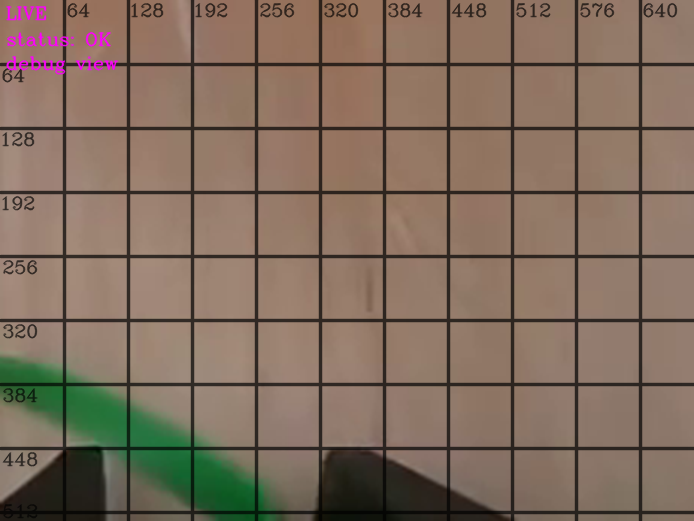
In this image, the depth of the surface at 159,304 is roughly 11.5 cm.
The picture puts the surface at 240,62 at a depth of 12.6 cm.
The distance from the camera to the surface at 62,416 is 11.0 cm.
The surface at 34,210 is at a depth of 11.9 cm.
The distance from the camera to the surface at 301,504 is 10.8 cm.
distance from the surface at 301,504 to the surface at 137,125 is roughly 5.1 cm
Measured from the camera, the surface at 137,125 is 12.3 cm away.
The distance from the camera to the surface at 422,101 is 12.5 cm.
